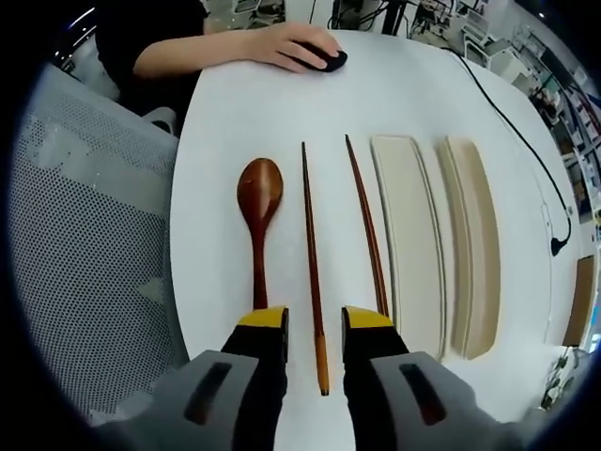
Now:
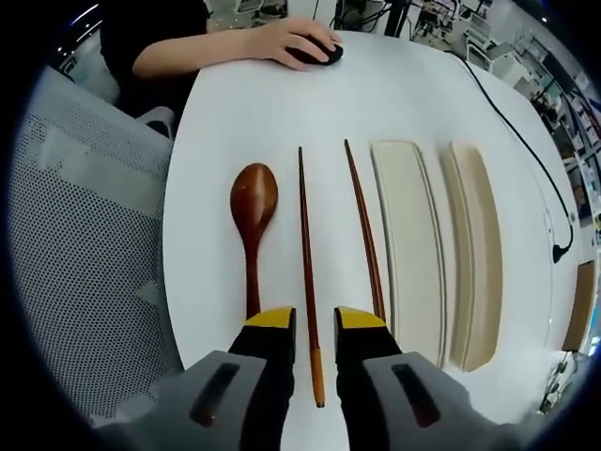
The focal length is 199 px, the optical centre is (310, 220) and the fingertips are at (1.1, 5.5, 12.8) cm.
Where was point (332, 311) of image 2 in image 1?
[340, 309]
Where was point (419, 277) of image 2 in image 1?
[419, 267]
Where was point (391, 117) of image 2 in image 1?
[389, 114]
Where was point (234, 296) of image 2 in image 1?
[241, 288]
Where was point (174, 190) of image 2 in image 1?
[180, 185]
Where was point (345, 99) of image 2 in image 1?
[344, 98]
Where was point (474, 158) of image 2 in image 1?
[471, 152]
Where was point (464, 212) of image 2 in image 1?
[461, 204]
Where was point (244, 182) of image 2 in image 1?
[250, 176]
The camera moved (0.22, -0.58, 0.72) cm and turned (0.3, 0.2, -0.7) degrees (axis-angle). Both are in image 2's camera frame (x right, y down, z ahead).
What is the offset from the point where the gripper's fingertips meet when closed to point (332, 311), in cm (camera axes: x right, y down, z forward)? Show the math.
Match in image 1: (340, 309)
Lens distortion: too large to triangulate
Depth: about 13.9 cm
Right of the camera: about 1.7 cm
Down from the camera: about 6.9 cm
From the fingertips = (right, down, depth) - fingertips = (1.7, 6.9, 13.9) - (1.1, 5.5, 12.8) = (0.6, 1.4, 1.1) cm
Between the fingers? maybe
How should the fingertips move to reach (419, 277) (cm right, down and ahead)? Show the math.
Match in image 1: (419, 267)
Lens distortion: too large to triangulate
Depth: about 14.5 cm
Right of the camera: about 9.2 cm
Down from the camera: about 4.9 cm
From the fingertips = (right, down, depth) - fingertips = (9.2, 4.9, 14.5) - (1.1, 5.5, 12.8) = (8.1, -0.6, 1.7) cm
Between the fingers? no
